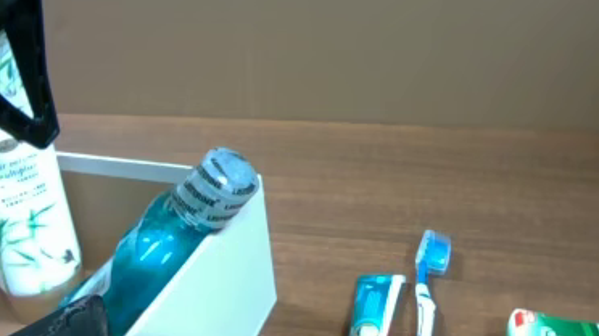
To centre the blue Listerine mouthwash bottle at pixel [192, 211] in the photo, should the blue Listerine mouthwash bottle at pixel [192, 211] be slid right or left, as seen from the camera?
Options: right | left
right
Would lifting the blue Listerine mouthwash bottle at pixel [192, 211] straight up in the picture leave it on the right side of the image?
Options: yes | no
no
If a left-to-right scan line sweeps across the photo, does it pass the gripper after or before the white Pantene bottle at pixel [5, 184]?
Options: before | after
after
